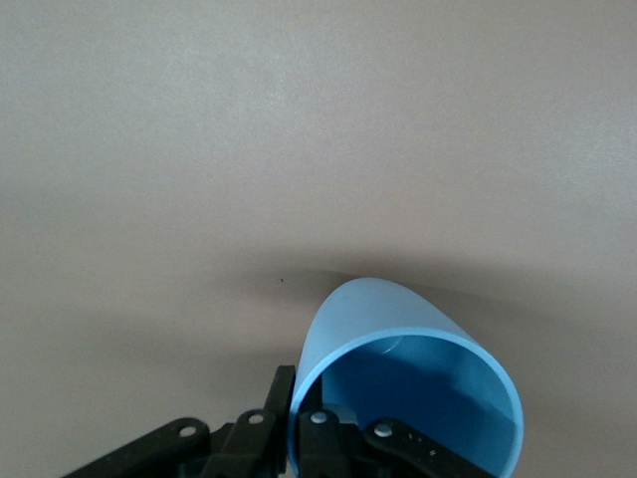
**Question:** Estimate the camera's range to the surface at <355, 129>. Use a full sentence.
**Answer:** Relative to the camera, the surface at <355, 129> sits at a depth of 21.9 cm.

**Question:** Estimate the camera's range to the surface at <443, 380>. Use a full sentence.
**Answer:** Relative to the camera, the surface at <443, 380> sits at a depth of 19.3 cm.

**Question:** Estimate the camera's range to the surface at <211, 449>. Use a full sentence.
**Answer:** Relative to the camera, the surface at <211, 449> sits at a depth of 11.1 cm.

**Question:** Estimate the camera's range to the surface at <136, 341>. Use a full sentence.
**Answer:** Relative to the camera, the surface at <136, 341> sits at a depth of 24.1 cm.

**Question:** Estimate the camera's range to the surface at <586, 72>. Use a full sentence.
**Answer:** Relative to the camera, the surface at <586, 72> sits at a depth of 21.2 cm.

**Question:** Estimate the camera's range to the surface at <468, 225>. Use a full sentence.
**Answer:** Relative to the camera, the surface at <468, 225> sits at a depth of 22.8 cm.

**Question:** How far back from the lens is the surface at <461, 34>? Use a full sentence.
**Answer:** From the lens, the surface at <461, 34> is about 21.0 cm away.

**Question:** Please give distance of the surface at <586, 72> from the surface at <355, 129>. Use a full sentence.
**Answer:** Taking depth into account, the surface at <586, 72> and the surface at <355, 129> are 13.2 cm apart.

